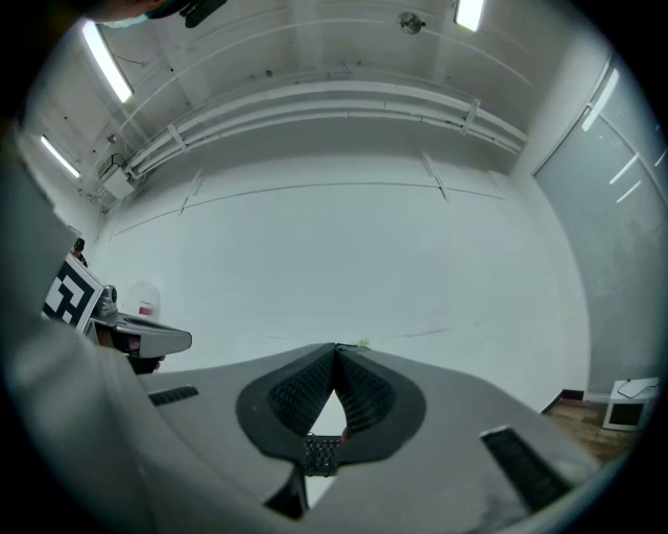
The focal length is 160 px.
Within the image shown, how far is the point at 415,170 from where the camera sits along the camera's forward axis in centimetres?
126.5

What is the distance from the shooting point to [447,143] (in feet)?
4.93

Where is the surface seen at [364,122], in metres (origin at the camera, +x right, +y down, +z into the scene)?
(0.395, -1.808, 1.596)

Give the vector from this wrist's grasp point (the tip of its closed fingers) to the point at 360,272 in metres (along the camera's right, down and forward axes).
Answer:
(0.164, 0.001, 0.810)

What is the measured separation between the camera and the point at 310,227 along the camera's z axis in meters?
1.05

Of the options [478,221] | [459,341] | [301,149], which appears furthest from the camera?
[301,149]

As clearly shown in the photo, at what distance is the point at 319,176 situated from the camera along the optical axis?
1.25m

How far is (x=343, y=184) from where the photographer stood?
119.6 cm

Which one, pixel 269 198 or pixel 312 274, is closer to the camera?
pixel 312 274

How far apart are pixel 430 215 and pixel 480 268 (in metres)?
0.53

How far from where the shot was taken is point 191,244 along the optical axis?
3.559ft

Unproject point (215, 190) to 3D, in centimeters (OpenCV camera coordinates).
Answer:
(-122.9, -76.1, 132.1)

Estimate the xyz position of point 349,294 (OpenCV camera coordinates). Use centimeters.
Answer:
(8.6, 17.5, 87.2)

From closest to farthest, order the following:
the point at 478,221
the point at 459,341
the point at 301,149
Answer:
the point at 459,341 < the point at 478,221 < the point at 301,149

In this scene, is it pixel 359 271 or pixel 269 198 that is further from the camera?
pixel 269 198

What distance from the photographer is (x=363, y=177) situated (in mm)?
1214

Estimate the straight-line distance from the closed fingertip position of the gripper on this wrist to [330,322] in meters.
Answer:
0.76

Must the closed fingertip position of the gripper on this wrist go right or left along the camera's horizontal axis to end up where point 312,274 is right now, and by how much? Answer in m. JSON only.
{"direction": "left", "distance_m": 0.120}

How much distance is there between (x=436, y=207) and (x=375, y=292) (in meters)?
0.87

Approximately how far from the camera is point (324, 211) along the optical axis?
110.0 cm

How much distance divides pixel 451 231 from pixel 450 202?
1.001 ft

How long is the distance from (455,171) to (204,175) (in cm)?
288.6

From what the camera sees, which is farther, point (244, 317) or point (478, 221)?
point (478, 221)

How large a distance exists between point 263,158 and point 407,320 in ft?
6.56

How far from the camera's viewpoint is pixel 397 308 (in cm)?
82.6

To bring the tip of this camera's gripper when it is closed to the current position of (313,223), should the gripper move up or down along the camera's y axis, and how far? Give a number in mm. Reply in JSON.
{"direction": "up", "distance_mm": 329}

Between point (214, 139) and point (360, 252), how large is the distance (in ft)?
6.23
